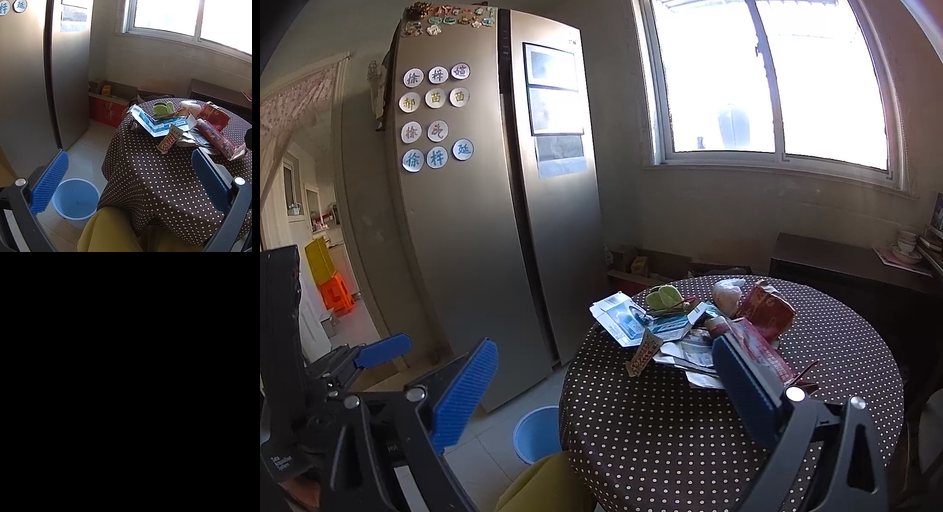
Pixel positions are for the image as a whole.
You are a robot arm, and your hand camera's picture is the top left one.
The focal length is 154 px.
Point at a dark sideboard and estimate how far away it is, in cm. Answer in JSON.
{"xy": [240, 102], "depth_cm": 99.3}
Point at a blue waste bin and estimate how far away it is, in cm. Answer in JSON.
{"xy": [76, 199], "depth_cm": 77.2}
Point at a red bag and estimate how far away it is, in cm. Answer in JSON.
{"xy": [215, 115], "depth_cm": 46.4}
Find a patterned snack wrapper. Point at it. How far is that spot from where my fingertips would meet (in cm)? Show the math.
Where the fingertips would meet: pixel (129, 149), depth ≈ 13.1 cm
Patterned snack wrapper: pixel (170, 138), depth ≈ 36.8 cm
Forward = object depth − fingertip depth = 36.8 − 13.1 = 23.7 cm
Right of the fingertips ≈ 9.9 cm
Down from the fingertips ≈ 3.9 cm
Straight-line distance = √(forward² + right² + down²) = √(23.7² + 9.9² + 3.9²) = 26.0 cm
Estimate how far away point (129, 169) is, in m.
0.319
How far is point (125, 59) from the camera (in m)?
1.564
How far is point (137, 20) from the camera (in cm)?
149.6
